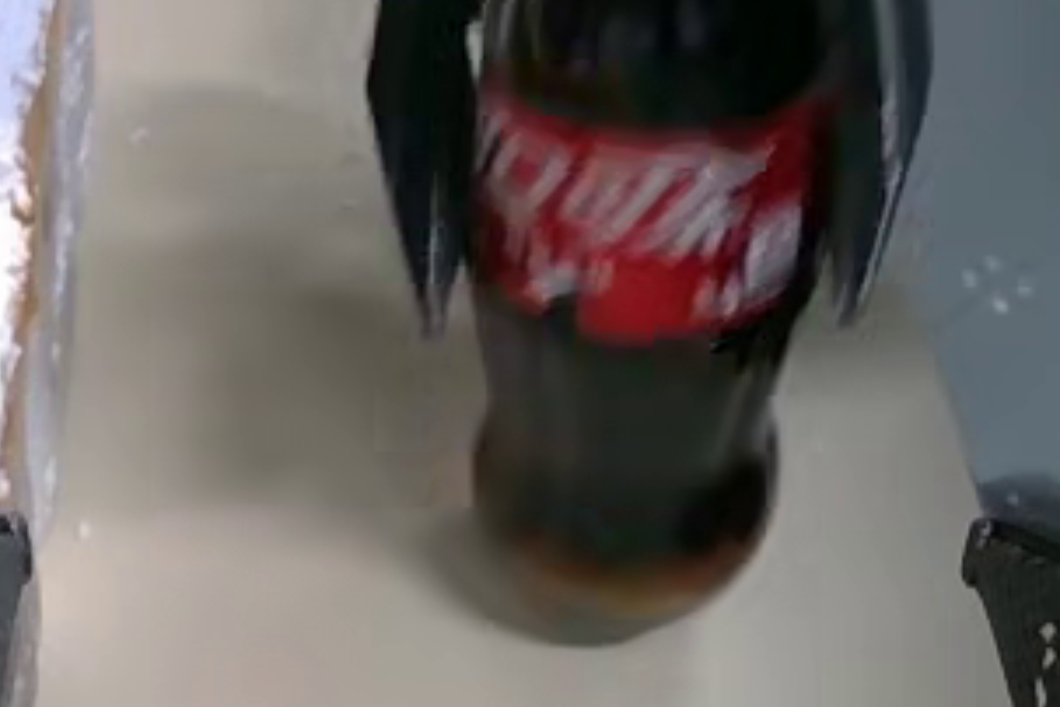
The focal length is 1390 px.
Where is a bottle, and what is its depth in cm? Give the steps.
Location: (648, 152)
Edge pixels: (482, 112), (828, 134)
Span in pixels = sqrt((828 - 482)^2 + (134 - 112)^2) = 347 px
Physical span ≈ 4.7 cm
Distance from the camera = focal length * physical span / span in pixels = 1390 * 4.7 / 347 = 18.8 cm
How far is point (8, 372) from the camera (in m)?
0.167
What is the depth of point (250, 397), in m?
0.287
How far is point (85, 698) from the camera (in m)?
0.242
